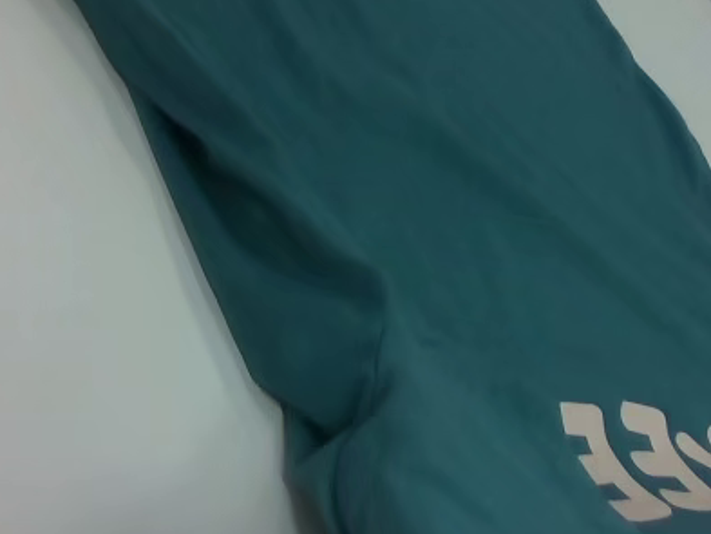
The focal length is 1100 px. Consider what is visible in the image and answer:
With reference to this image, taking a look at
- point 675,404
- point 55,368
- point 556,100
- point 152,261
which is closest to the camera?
point 55,368

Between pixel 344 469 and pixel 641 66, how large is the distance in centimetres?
57.0

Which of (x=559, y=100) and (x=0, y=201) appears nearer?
(x=0, y=201)

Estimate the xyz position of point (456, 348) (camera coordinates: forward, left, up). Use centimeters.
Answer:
(40.1, -3.7, -3.0)

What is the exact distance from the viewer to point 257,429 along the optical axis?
318 millimetres

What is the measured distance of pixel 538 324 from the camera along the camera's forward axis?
17.76 inches

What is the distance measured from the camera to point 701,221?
0.645 metres

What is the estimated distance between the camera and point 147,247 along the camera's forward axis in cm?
34.1

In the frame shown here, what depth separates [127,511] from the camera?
0.271 metres

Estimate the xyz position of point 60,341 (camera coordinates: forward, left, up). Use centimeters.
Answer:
(29.4, 7.9, -2.0)

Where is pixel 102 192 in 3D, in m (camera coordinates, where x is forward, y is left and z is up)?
(0.345, 0.080, 0.023)

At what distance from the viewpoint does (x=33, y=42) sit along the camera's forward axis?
37.3 centimetres

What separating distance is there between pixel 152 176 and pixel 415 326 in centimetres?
10.5

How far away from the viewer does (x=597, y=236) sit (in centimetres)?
53.9

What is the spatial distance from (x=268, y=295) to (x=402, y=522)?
3.64 inches

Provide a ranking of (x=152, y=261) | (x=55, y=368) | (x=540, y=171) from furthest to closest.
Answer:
(x=540, y=171)
(x=152, y=261)
(x=55, y=368)

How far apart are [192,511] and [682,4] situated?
0.844m

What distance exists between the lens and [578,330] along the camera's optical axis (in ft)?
1.535

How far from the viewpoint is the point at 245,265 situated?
35.3 cm

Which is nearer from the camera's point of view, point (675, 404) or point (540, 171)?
point (675, 404)

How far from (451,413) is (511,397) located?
65mm

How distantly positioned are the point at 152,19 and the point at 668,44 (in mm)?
571

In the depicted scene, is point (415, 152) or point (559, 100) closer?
point (415, 152)
